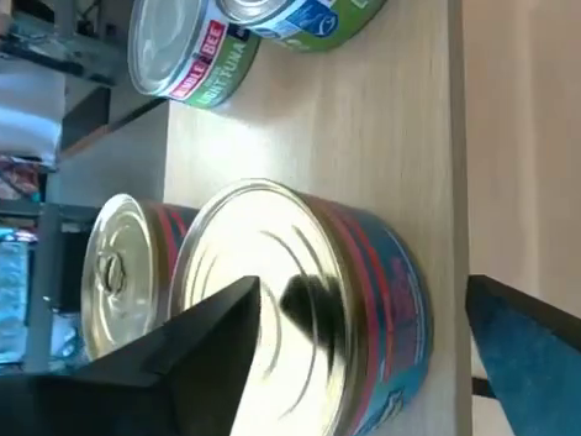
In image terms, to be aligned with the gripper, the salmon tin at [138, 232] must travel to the right.
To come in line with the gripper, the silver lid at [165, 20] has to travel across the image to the right.
